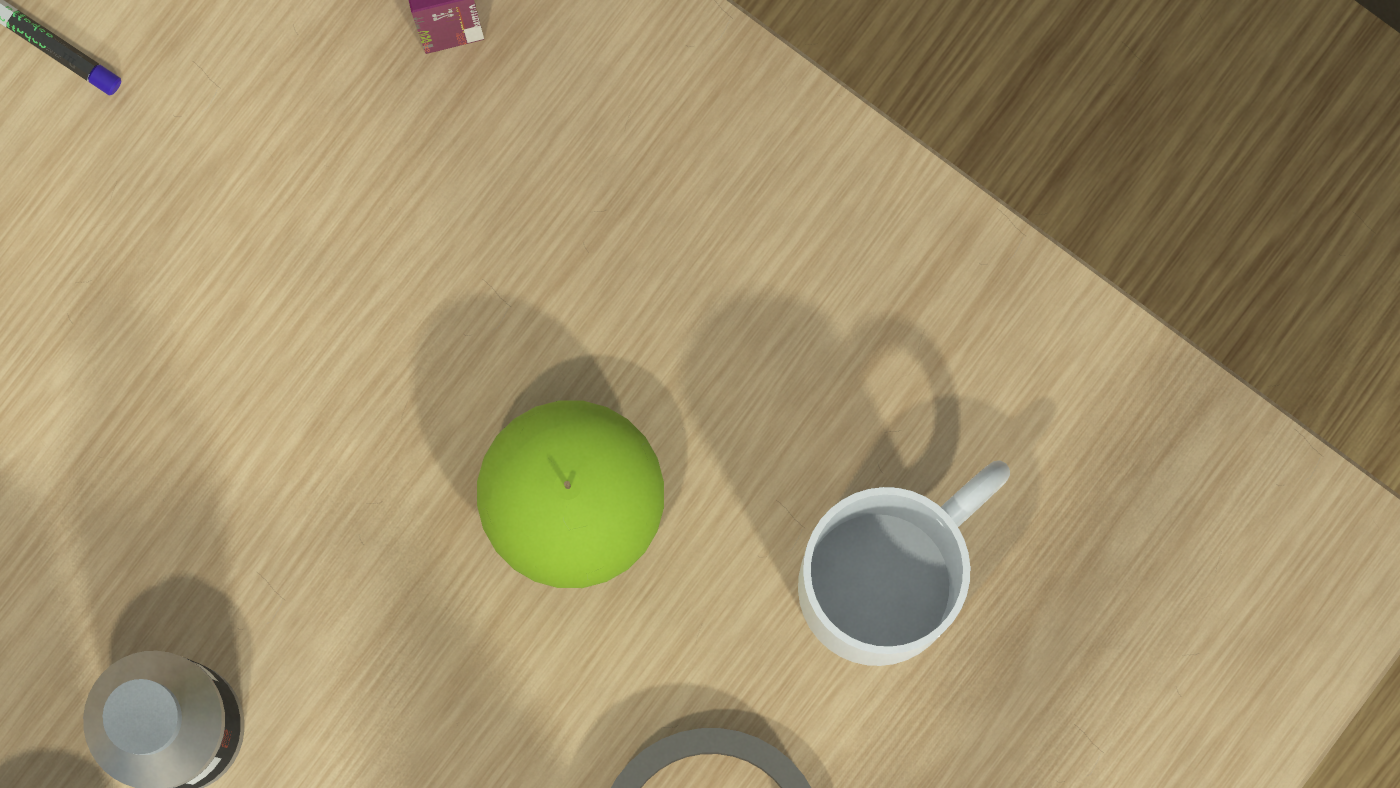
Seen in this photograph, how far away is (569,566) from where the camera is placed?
1661mm

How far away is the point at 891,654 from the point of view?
1.626m

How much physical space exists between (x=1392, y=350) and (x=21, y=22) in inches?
38.06

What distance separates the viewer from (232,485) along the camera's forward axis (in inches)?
67.91

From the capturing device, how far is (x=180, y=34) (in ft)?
5.736

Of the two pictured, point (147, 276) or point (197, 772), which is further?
point (147, 276)

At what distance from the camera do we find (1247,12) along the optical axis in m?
2.408

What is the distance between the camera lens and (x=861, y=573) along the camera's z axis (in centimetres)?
171.6

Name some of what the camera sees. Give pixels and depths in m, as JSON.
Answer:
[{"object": "mug", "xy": [890, 569], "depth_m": 1.716}]

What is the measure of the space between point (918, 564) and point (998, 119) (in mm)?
729

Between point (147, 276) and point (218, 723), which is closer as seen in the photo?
point (218, 723)

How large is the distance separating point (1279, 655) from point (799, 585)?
21.0 centimetres

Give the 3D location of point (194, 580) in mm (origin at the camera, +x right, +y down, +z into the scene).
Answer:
(-218, 80, 1720)

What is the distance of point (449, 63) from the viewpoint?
174.7 cm

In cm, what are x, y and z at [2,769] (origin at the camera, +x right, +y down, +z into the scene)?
(-29.9, 16.1, 171.1)

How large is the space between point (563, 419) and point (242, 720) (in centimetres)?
19.4

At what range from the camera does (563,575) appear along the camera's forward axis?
5.468 ft
